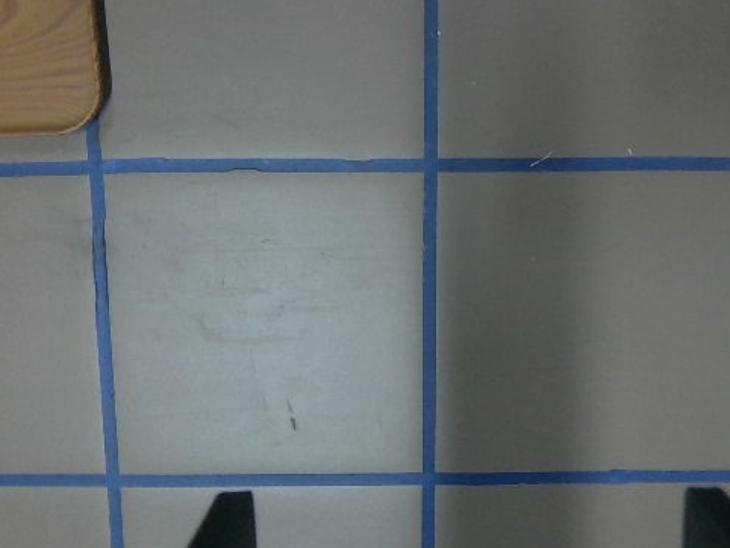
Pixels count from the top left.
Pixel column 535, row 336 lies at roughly 20.4 inches from the camera.
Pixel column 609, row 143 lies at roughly 19.3 inches from the camera.
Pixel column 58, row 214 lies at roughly 20.6 inches from the camera.
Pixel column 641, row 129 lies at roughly 19.2 inches from the camera.
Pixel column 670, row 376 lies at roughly 20.3 inches from the camera.
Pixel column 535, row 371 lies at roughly 20.5 inches from the camera.
